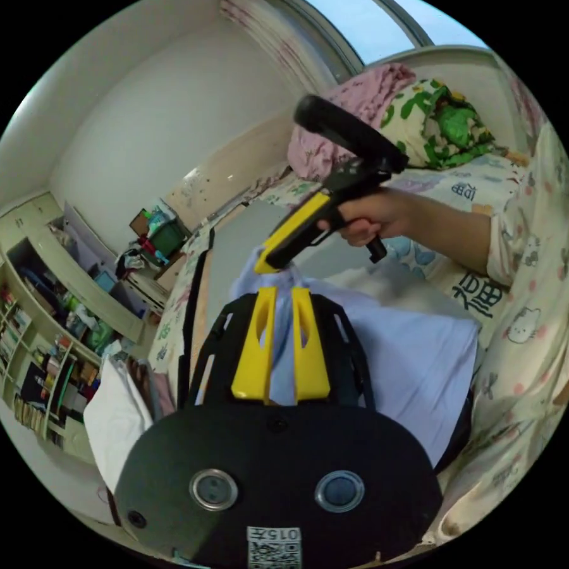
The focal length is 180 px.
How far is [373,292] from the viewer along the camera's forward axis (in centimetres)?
29.8

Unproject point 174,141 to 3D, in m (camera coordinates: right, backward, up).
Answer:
(-1.339, -1.492, 1.749)

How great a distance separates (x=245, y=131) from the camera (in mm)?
1655

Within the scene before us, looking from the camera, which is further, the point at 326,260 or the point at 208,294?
the point at 208,294

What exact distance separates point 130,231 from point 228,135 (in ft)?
6.038

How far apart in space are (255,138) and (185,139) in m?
0.865

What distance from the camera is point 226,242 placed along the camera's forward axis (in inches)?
40.30

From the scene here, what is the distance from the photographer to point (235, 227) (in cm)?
116.4

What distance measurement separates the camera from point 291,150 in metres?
1.150

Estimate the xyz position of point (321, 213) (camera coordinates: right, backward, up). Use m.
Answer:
(0.035, -0.158, 0.067)

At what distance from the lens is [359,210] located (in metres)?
0.158

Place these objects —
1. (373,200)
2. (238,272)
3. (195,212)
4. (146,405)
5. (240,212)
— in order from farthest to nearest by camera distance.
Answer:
1. (195,212)
2. (240,212)
3. (238,272)
4. (146,405)
5. (373,200)

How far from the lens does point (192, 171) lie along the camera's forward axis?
1.753 meters

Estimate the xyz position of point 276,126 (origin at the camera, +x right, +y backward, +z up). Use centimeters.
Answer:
(-8.9, -167.6, 192.9)

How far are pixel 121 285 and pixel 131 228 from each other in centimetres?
103.2

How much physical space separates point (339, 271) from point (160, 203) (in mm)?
2443

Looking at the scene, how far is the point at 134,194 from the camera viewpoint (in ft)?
5.423

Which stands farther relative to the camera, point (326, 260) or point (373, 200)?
point (326, 260)

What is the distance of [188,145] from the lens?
1585 millimetres

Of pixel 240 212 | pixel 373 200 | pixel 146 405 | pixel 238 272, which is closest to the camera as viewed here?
pixel 373 200

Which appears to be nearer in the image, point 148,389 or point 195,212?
point 148,389

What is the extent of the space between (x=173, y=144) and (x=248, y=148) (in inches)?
37.45

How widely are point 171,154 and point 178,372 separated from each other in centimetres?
242.2
